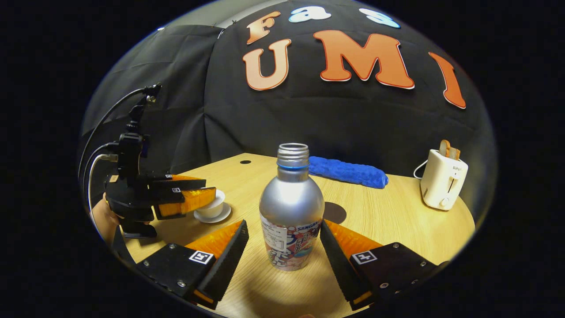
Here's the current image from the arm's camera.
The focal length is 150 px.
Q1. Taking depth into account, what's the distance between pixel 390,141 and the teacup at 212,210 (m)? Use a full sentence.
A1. As the crow flies, pixel 390,141 to the teacup at 212,210 is 0.601 meters.

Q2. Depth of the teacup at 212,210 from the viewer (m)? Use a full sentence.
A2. The camera is separated from the teacup at 212,210 by 0.236 meters.

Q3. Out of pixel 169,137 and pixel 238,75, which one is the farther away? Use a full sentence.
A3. In this photo, of pixel 169,137 and pixel 238,75, the more distant one is pixel 169,137.

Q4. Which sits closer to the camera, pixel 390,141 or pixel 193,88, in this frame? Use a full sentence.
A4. Of pixel 193,88 and pixel 390,141, the one nearer the lens is pixel 390,141.

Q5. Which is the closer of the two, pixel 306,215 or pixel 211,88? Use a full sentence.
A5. Depth-wise, of pixel 306,215 and pixel 211,88, the nearer is pixel 306,215.

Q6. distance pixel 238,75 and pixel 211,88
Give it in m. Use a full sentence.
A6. A straight line from pixel 238,75 to pixel 211,88 would be 0.191 meters long.

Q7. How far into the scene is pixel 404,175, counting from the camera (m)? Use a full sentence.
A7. The camera sees pixel 404,175 at a depth of 0.429 meters.

